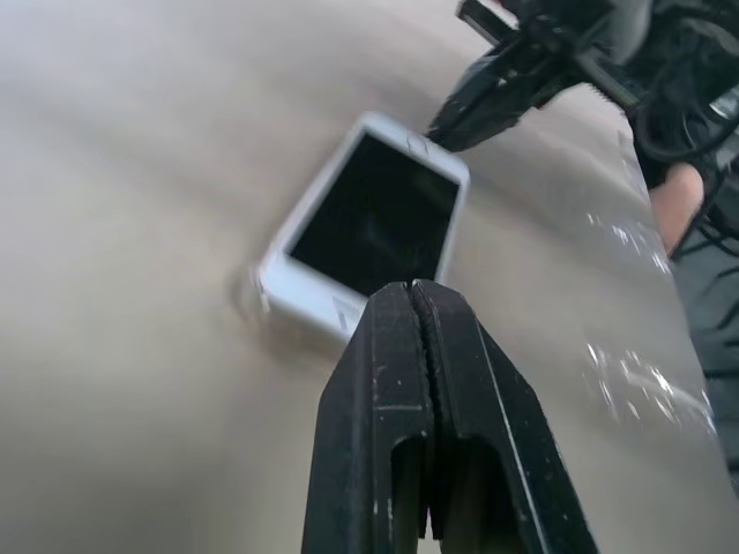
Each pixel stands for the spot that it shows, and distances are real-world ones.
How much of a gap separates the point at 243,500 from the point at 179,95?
0.157 metres

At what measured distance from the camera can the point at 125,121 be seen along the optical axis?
0.521 ft

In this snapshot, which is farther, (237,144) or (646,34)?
(646,34)

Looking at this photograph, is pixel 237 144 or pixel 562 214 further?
pixel 562 214

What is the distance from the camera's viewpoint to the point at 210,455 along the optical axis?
10.1 cm

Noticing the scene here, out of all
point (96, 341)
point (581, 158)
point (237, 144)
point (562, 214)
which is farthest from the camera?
point (581, 158)

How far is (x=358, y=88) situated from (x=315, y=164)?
8.9cm

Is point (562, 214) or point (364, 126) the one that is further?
point (562, 214)

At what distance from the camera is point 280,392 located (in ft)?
0.388

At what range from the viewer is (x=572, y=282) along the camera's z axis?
0.216m

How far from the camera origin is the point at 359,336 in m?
0.073

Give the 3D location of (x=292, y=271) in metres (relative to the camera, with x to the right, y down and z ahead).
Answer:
(-0.024, -0.002, 0.143)

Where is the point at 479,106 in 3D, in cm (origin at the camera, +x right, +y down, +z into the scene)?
(5.4, -8.5, 22.2)

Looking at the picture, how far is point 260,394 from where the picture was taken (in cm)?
11.6

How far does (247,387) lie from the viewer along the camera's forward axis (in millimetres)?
116

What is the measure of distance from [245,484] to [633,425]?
0.472ft

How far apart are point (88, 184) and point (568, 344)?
0.181m

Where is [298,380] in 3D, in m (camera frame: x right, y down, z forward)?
(-0.019, 0.028, 0.123)

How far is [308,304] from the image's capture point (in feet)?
0.451

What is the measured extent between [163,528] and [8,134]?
124 millimetres

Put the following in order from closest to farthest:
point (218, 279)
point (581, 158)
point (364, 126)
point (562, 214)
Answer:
point (218, 279) → point (364, 126) → point (562, 214) → point (581, 158)

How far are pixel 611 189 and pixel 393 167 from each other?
19.8 cm

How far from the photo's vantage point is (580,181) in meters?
0.302
